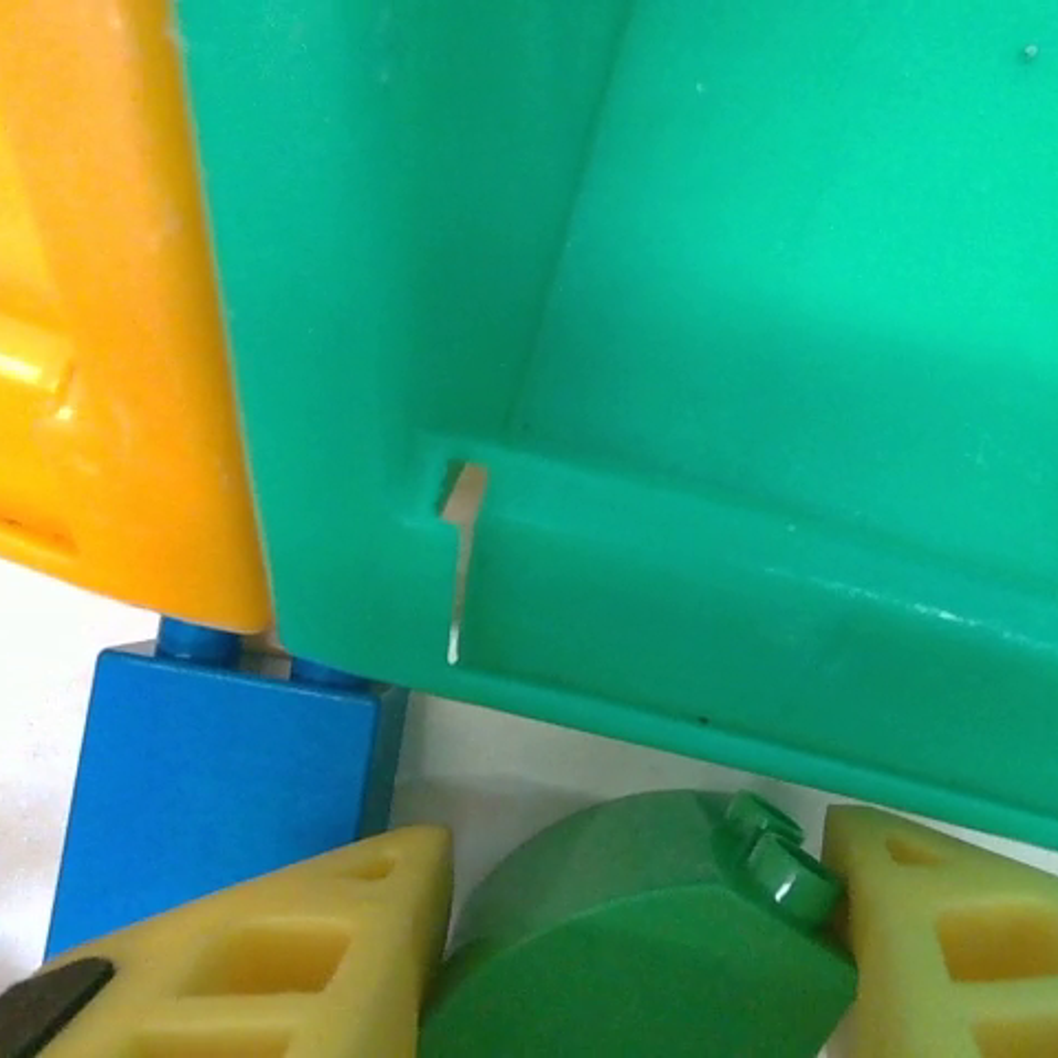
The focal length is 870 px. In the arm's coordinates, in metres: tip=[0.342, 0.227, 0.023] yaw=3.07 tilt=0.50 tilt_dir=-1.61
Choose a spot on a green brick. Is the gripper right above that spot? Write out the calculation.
Green brick: at (631, 970)
Spot straight below the gripper: (612, 865)
Offset right in the image: about 0.002 m
Offset up in the image: about -0.005 m
Image right, in the arm's axes = (cos(yaw), sin(yaw)) = (cos(3.07), sin(3.07)) = (-0.997, 0.072)
Image up, in the arm's axes = (-sin(yaw), cos(yaw)) = (-0.072, -0.997)
Move = offset right * image right + offset up * image up = 0.002 * (-0.997, 0.072) + (-0.005) * (-0.072, -0.997) = (-0.002, 0.005) m
Target = tip + move = (0.342, 0.227) + (-0.002, 0.005) = (0.340, 0.232) m
Distance to move = sqrt((-0.002)^2 + 0.005^2) = 0.005 m
Lined up (within 0.02 m)? 0.005 < 0.02, so yes
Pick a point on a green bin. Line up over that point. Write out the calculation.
Green bin: at (893, 331)
Spot straight below the gripper: (612, 865)
Offset right in the image: about 0.035 m
Offset up in the image: about 0.061 m
Image right, in the arm's axes = (cos(yaw), sin(yaw)) = (cos(3.07), sin(3.07)) = (-0.997, 0.072)
Image up, in the arm's axes = (-sin(yaw), cos(yaw)) = (-0.072, -0.997)
Move = offset right * image right + offset up * image up = 0.035 * (-0.997, 0.072) + 0.061 * (-0.072, -0.997) = (-0.039, -0.058) m
Target = tip + move = (0.342, 0.227) + (-0.039, -0.058) = (0.303, 0.169) m
Distance to move = sqrt((-0.039)^2 + (-0.058)^2) = 0.070 m
Lined up before the move (within 0.02 m)? 0.070 >= 0.02, so no
